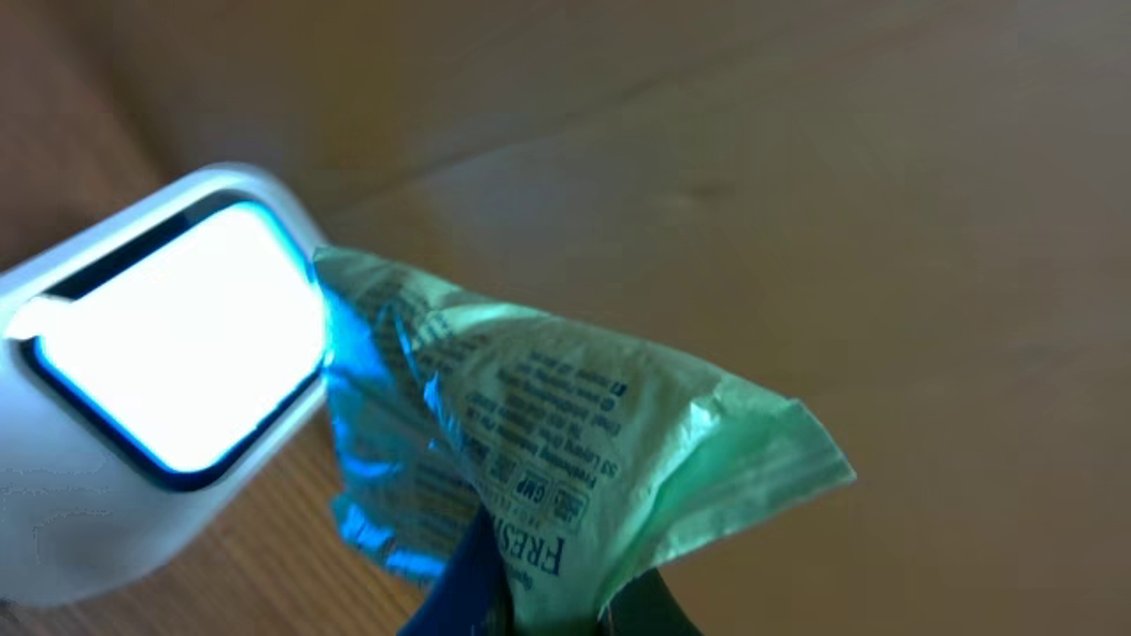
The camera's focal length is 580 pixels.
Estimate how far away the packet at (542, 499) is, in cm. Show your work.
Actual span ≈ 4.0 cm
Opposite edges: (512, 595), (597, 327)
Apparent span = √((597 − 512)² + (595 − 327)²) = 281 px
Distance from the camera = focal length × actual span ÷ apparent span = 580 × 4.0 ÷ 281 = 8.3 cm
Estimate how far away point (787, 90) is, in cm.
20.8
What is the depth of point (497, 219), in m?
0.258
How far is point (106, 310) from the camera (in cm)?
16.2
